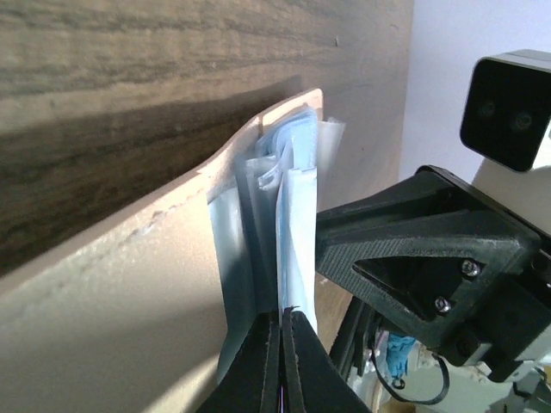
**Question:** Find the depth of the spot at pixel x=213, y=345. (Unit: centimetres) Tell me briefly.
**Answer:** Depth: 8.9 cm.

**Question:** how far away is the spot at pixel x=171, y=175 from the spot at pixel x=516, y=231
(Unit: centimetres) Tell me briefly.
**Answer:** About 13.1 cm.

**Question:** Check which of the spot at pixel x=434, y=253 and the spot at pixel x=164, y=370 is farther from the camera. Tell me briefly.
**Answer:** That's the spot at pixel x=434, y=253.

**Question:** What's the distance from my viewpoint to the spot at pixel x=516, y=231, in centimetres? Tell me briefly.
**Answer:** Depth: 13.2 cm.

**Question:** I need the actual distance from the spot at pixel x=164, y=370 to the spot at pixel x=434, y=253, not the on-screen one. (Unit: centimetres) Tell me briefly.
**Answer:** approx 10.5 cm

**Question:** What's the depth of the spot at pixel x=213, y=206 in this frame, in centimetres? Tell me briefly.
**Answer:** Approximately 8.4 cm.

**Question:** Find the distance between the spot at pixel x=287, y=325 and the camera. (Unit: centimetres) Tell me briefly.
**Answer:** The depth is 8.1 cm.

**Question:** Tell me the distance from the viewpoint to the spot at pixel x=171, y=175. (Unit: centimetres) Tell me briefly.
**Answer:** I'd estimate 8.2 cm.

